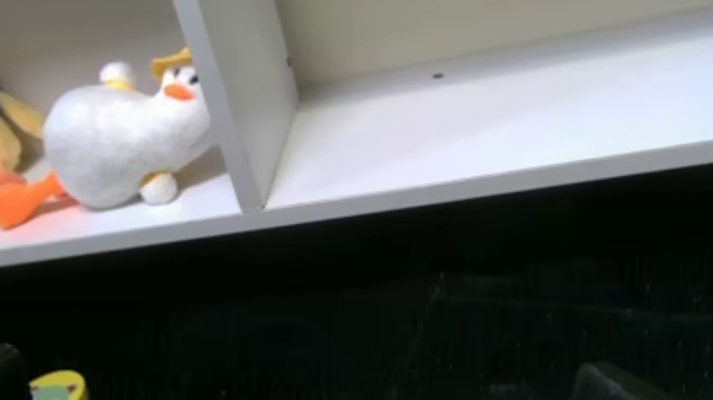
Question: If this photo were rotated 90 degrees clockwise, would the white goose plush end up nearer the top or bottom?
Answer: top

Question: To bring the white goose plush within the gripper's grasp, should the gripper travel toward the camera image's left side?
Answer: yes

